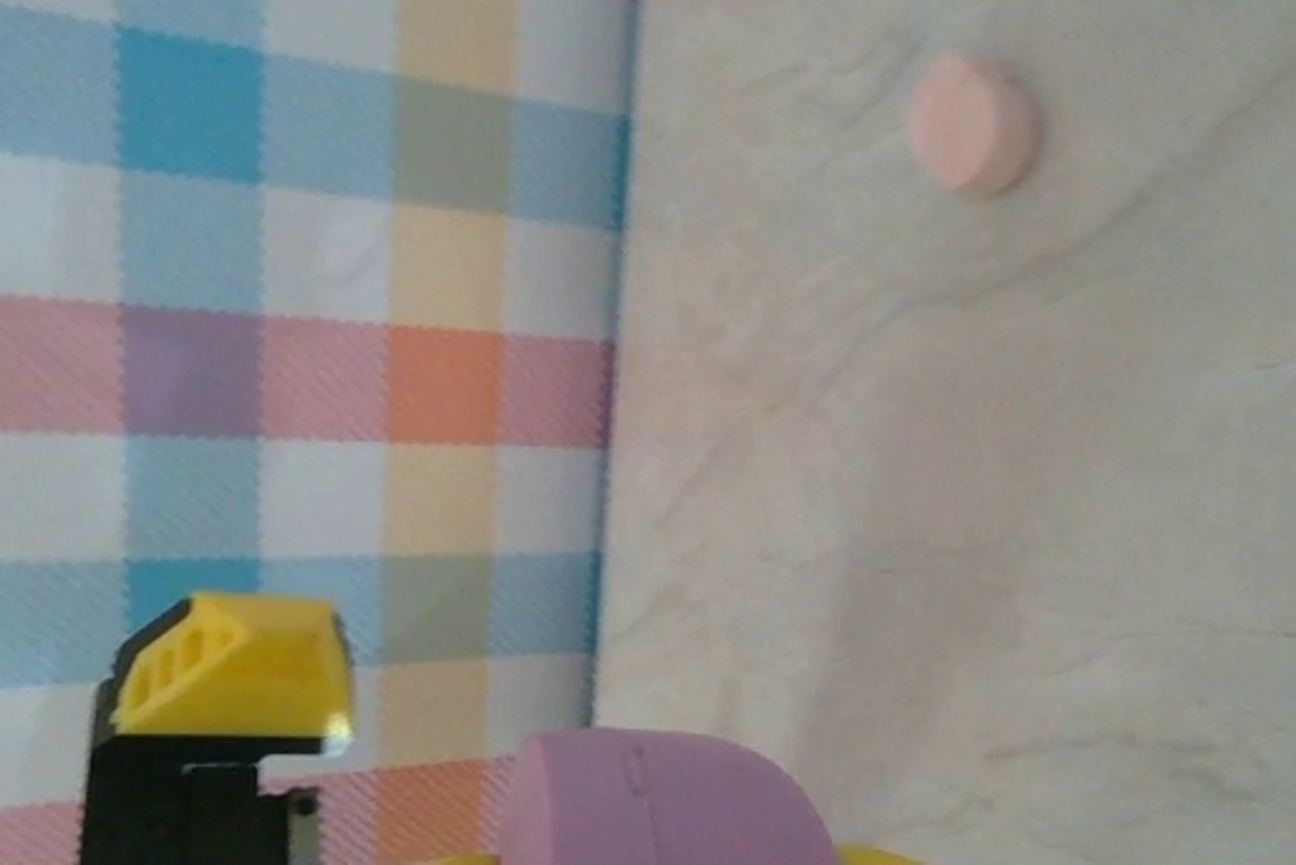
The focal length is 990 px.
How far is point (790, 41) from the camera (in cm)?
53.1
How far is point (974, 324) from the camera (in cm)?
40.7
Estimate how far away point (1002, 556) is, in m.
0.40
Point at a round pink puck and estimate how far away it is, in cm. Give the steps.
Position in the image: (977, 129)
Opposite edges: (960, 189), (988, 63)
Size in the image = √((988 − 960)² + (189 − 63)²) = 129 px
True size ≈ 4.7 cm
Distance = focal length × true size / size in the image = 990 × 4.7 / 129 = 36.1 cm
